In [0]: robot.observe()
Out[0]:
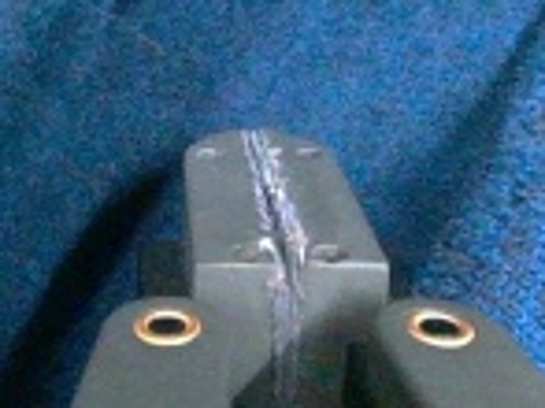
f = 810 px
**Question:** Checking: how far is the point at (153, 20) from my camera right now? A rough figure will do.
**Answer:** Around 108 millimetres.

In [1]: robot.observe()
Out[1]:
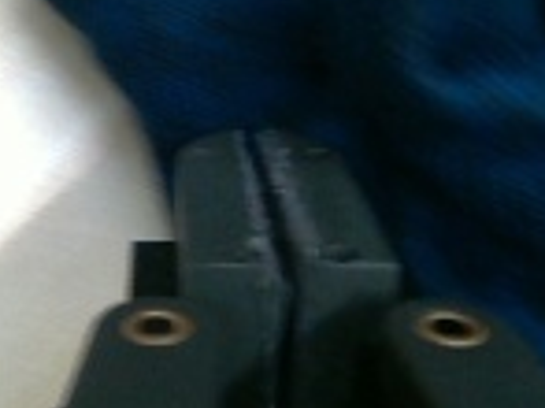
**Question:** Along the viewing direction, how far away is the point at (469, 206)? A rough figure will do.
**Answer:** Around 102 millimetres.

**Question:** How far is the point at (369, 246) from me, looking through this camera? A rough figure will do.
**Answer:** Around 82 millimetres.

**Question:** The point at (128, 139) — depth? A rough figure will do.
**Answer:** Around 122 millimetres.

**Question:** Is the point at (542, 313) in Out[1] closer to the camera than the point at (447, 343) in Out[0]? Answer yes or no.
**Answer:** No.

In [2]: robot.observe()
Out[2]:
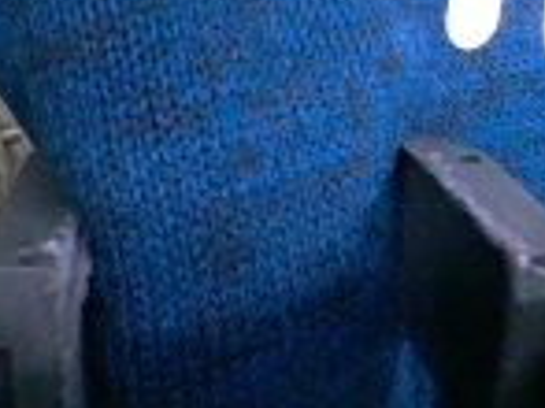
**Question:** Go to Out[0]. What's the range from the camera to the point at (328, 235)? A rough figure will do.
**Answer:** Around 83 millimetres.

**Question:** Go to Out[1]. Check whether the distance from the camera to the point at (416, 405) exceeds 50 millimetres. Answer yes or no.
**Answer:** Yes.

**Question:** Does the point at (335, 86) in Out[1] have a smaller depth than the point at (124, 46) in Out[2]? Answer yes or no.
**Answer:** No.

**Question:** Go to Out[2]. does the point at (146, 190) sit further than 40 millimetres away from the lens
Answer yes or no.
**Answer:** Yes.

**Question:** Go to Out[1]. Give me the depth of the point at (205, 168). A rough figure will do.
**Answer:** Around 96 millimetres.

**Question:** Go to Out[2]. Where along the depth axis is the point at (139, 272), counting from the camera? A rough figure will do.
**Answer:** Around 83 millimetres.

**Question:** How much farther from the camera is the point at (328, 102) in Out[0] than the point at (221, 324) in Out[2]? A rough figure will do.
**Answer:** 22 millimetres.

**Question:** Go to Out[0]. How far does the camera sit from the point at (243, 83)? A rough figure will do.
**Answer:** Around 108 millimetres.

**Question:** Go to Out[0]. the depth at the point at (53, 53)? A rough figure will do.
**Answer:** Around 99 millimetres.

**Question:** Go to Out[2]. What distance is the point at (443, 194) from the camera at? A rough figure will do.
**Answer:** Around 91 millimetres.

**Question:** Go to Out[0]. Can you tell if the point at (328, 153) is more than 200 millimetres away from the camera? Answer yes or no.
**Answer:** No.

